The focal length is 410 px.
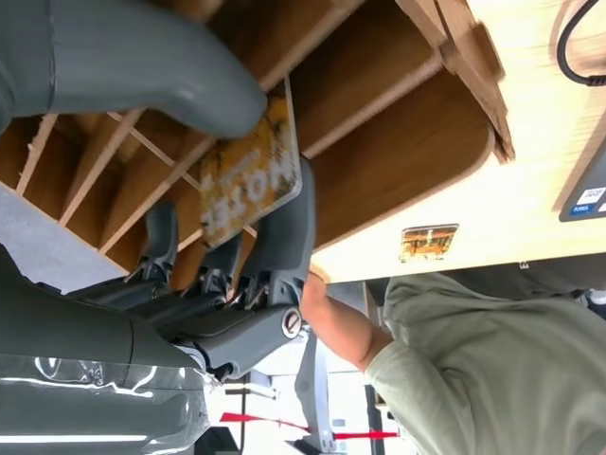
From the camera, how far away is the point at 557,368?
2.304ft

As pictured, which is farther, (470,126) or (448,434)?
(448,434)

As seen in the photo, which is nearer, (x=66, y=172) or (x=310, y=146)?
(x=310, y=146)

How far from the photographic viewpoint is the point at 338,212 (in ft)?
0.53

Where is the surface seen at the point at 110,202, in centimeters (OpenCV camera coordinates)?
(-11.4, -1.5, 23.0)

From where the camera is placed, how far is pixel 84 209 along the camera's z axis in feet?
0.71

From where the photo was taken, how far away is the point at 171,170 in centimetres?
16.1

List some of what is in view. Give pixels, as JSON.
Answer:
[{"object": "yellow printed card", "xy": [249, 180]}]

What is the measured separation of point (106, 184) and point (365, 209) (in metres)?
0.16

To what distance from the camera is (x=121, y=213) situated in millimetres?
203

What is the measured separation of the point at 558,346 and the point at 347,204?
72.5cm

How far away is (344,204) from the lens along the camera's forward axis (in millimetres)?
161

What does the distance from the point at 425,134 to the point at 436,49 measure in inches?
1.34

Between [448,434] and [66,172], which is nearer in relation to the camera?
[66,172]

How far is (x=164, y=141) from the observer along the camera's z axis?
15.8 cm

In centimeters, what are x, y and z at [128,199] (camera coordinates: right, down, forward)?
(-9.1, -1.4, 20.4)

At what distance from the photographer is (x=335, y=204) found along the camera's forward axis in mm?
165

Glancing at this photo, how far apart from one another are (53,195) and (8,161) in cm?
2.7
